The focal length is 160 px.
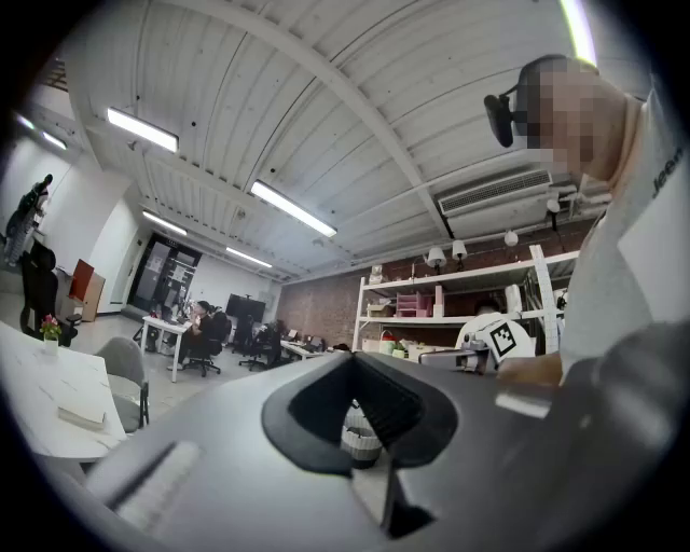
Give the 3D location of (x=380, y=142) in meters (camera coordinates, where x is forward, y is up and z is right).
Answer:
(1.321, 1.264, 0.295)

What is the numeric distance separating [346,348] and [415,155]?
2.802m

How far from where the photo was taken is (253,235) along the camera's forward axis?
3403mm

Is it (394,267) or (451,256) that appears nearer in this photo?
(451,256)

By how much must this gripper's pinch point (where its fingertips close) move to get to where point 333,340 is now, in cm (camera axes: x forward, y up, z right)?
(308.7, -134.0, -33.5)

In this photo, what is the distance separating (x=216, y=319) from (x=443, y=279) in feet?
11.984

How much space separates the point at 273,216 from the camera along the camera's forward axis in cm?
241.8

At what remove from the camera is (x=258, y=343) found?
3.136 metres

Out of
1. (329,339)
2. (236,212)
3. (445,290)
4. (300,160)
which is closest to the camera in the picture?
(300,160)

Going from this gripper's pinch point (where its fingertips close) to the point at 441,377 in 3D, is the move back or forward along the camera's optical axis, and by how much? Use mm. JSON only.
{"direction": "back", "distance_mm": 48}

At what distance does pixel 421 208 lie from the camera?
203.1cm

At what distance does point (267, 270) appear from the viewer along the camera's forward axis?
198.28 inches

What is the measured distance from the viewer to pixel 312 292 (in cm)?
441.1

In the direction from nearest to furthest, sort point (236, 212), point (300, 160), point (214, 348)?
point (300, 160), point (214, 348), point (236, 212)

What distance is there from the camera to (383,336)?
180.9cm

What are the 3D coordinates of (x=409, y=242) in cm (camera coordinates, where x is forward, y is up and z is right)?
(283.3, 55.9, 108.2)

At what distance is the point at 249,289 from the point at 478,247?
6292 millimetres

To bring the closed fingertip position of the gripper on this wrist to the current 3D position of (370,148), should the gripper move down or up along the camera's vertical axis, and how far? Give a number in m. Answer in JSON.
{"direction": "up", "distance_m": 1.301}

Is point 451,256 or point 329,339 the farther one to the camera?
point 329,339

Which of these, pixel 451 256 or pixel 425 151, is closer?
pixel 425 151

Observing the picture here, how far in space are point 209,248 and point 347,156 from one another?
5.099 meters

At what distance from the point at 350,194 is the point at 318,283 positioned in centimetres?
281.1

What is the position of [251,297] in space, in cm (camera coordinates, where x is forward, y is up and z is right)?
(518.3, -85.7, -343.5)

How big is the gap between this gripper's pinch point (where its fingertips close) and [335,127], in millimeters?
1810

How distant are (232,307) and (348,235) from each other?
4.450 metres

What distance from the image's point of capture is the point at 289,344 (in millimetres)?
3291

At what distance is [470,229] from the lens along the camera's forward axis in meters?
1.783
